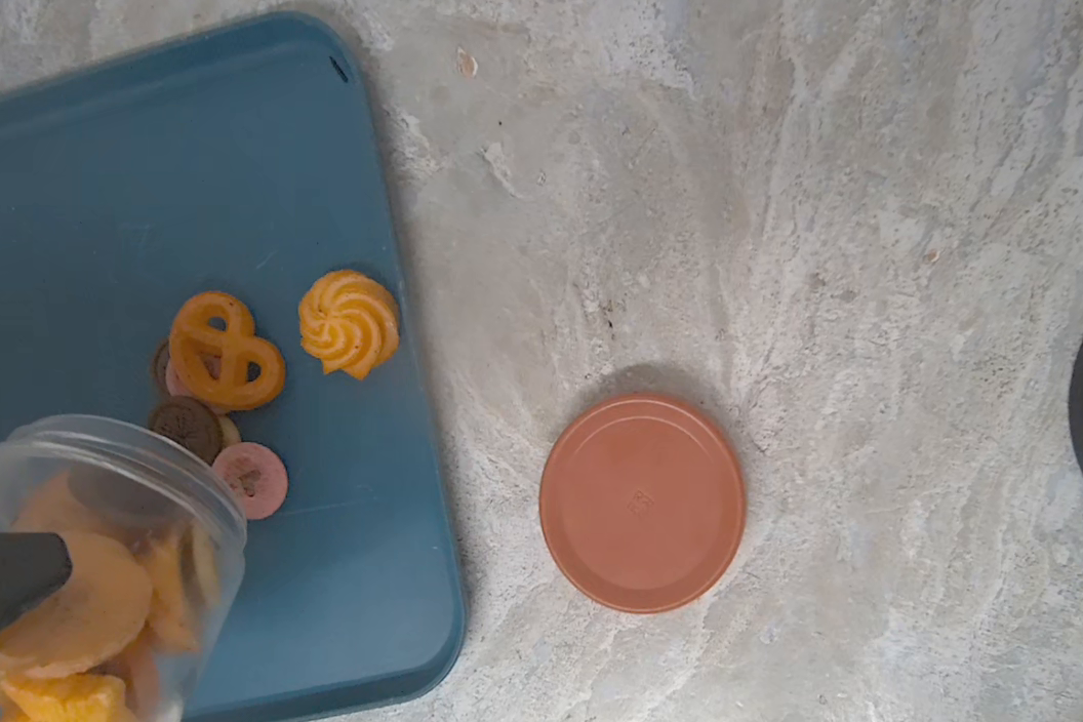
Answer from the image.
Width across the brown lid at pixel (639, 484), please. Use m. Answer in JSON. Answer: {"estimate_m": 0.081}
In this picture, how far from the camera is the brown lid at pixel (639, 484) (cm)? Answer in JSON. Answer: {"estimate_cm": 27.2}
